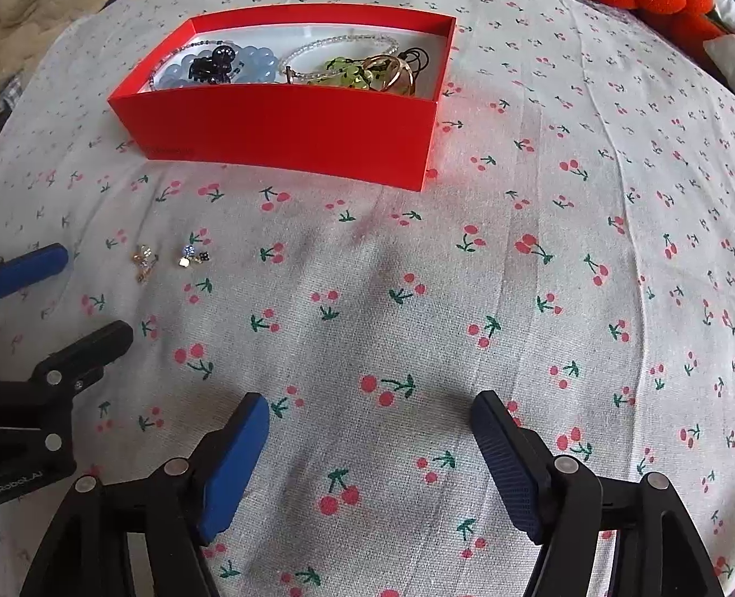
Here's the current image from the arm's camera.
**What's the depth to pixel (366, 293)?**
Approx. 5.3 inches

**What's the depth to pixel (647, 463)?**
Approx. 4.0 inches

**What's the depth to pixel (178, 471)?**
Approx. 2.7 inches

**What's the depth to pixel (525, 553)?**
Approx. 3.5 inches

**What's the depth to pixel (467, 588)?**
Approx. 3.3 inches

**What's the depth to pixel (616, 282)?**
Approx. 5.3 inches

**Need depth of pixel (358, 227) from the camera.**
Approx. 5.8 inches

